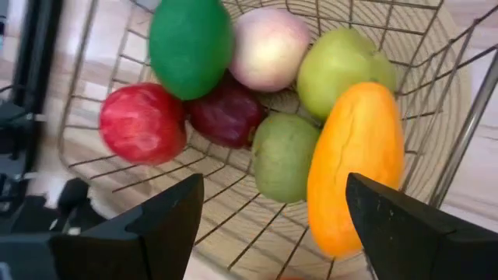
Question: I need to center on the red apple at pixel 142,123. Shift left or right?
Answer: left

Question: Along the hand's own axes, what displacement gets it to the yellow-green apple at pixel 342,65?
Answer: 5.6 cm to the right, 4.3 cm up and 9.3 cm forward

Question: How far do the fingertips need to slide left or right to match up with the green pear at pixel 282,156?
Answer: 1.4 cm to the right

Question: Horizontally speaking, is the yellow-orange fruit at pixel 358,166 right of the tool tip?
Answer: yep

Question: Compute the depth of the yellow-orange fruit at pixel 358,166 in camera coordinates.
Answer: 14.4 cm

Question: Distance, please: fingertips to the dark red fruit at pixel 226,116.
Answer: 12.9 cm

